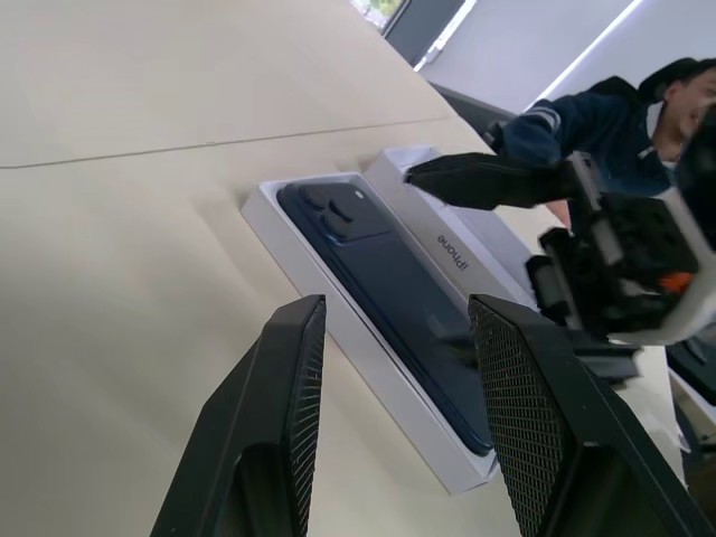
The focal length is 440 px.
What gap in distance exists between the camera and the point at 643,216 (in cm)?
17.2

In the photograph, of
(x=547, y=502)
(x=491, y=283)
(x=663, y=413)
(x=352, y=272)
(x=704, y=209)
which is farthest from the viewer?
(x=663, y=413)

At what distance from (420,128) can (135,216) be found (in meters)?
0.352

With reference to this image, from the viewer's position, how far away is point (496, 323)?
89 mm

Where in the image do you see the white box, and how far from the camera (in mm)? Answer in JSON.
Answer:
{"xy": [336, 337], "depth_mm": 211}

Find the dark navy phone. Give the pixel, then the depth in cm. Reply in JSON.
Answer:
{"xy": [386, 297], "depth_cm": 22.1}

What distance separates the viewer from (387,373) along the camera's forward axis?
0.199m

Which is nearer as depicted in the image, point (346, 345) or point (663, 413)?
point (346, 345)

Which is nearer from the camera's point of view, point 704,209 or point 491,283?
point 704,209

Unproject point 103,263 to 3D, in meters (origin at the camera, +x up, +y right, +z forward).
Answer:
(0.003, -0.096, 0.165)

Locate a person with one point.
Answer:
(603,124)

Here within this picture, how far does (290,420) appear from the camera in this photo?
63 mm

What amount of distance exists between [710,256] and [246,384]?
0.579ft

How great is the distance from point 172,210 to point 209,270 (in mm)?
35

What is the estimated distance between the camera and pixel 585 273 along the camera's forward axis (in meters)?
0.185

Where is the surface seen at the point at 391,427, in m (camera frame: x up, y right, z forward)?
(-0.071, 0.015, 0.200)

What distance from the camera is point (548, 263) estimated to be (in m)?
0.203

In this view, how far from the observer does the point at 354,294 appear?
0.209 meters

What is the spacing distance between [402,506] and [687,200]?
0.164 meters

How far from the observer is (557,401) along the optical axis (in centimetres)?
6.3
